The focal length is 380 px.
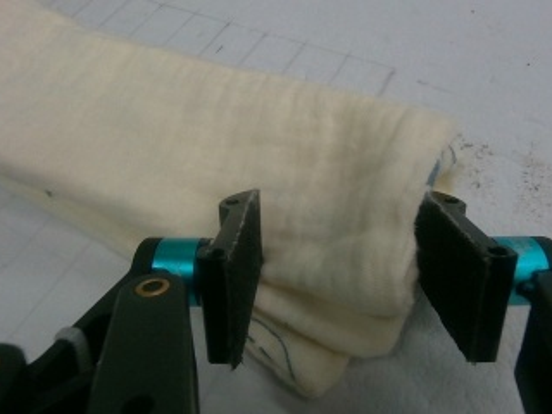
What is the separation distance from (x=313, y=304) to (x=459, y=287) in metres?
0.033

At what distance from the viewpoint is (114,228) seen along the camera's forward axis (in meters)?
0.108

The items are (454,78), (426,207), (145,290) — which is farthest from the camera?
(454,78)

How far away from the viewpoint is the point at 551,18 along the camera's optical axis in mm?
145

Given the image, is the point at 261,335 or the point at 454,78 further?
the point at 454,78

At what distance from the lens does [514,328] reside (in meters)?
0.085

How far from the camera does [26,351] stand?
0.107 metres

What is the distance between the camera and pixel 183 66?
0.132 m

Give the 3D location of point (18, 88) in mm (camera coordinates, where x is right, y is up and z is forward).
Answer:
(-92, 42, 138)

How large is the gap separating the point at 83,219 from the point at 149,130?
0.033 metres

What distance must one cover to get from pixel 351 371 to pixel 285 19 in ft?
0.481

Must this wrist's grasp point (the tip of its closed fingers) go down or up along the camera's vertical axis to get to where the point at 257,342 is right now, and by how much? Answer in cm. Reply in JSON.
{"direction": "down", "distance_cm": 2.5}

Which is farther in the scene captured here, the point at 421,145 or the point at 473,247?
the point at 421,145

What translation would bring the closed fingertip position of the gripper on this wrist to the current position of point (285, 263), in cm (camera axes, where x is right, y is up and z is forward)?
(-1.3, -0.7, -2.0)

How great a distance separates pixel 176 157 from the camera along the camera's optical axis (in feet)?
0.361

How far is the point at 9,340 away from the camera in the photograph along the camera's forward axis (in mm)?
110

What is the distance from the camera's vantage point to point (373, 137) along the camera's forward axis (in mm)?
96

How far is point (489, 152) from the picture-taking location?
119 millimetres

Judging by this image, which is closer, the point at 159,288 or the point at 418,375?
the point at 159,288

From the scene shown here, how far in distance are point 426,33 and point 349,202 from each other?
0.102 metres

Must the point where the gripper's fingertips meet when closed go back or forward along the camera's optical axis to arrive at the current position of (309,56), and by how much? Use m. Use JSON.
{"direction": "forward", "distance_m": 0.041}

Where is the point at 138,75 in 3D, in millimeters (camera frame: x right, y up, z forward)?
(-47, 46, 133)

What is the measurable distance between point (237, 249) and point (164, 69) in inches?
3.45

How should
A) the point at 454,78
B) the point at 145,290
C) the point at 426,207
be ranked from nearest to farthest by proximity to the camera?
1. the point at 145,290
2. the point at 426,207
3. the point at 454,78

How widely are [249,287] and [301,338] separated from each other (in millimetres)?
19

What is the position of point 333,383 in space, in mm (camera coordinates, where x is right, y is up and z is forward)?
(13, -41, 85)

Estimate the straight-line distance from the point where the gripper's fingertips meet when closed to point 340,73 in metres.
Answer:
0.069
